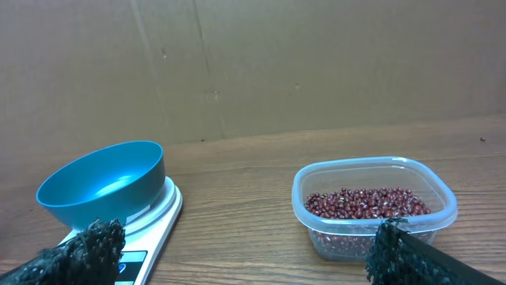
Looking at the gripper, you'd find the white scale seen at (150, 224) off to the left in this shot.
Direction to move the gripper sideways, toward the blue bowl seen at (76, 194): left.
